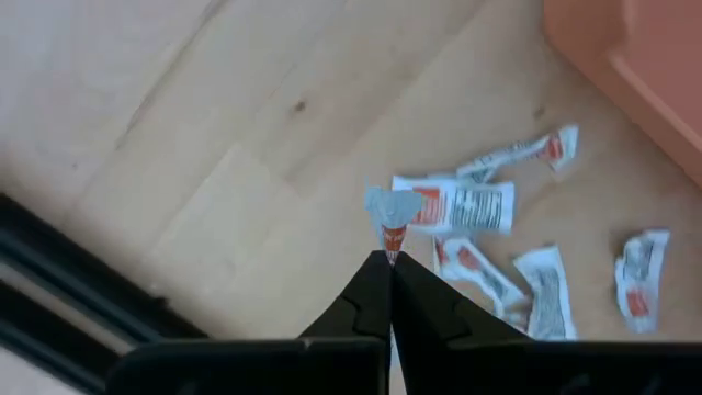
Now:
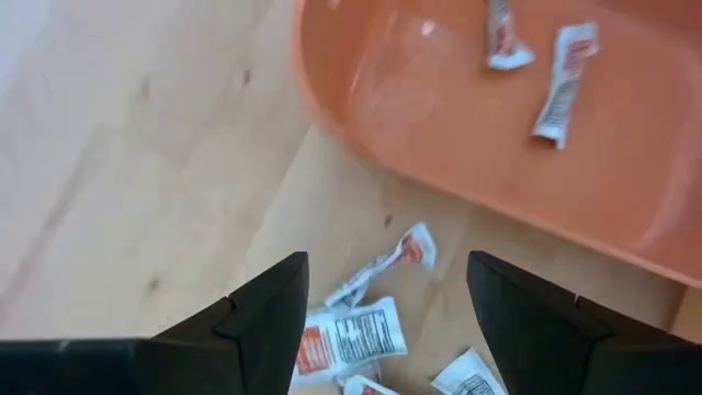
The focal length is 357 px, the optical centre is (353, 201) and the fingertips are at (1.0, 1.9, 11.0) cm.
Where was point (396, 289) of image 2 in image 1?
[520, 179]
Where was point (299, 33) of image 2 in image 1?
out of view
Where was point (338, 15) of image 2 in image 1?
out of view
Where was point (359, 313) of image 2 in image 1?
[481, 189]
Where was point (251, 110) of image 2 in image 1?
out of view
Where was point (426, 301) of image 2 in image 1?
[538, 196]
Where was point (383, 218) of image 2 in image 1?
[536, 108]
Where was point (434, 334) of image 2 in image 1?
[533, 224]
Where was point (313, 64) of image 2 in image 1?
out of view
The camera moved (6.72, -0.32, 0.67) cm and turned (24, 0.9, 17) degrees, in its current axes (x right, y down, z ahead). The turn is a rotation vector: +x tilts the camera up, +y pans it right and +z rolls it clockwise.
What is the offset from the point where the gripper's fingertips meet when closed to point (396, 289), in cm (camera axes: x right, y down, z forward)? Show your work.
Same point in image 1: (520, 179)
Lens distortion: small
Corrected for the turn = (520, 179) rotated by (-24, -0.9, -17) degrees = (527, 281)
Shift in x = 527 - 396 = 131 px
Pixels from centre = 527 - 353 = 174 px
Depth = (focal length × move right - pixels from centre × move ahead) / shift = (357 × 6.72 - 174 × 0.67) / 131 = (2399.04 - 116.58) / 131 = 2282.46 / 131 = 17.4 cm
Right of the camera = (x - centre x) × depth / focal length = (396 - 353) × 17.4 / 357 = 2.1 cm
Down from the camera = (y - centre y) × depth / focal length = (289 - 201) × 17.4 / 357 = 4.3 cm
Offset = (right, down, depth) - fingertips = (2.1, 4.3, 17.4) - (1.0, 1.9, 11.0) = (1.1, 2.4, 6.4) cm
Would the fingertips close on that exact spot? no
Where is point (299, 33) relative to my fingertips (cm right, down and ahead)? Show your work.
Same point in image 1: out of view, so can't triangulate
Estimated depth ≈ 10.4 cm
Right of the camera = (x - centre x) × depth / focal length = (299 - 353) × 10.4 / 357 = -1.6 cm
Down from the camera = (y - centre y) × depth / focal length = (33 - 201) × 10.4 / 357 = -4.9 cm
Offset = (right, down, depth) - fingertips = (-1.6, -4.9, 10.4) - (1.0, 1.9, 11.0) = (-2.6, -6.8, -0.6) cm
Would the fingertips close on that exact spot? no
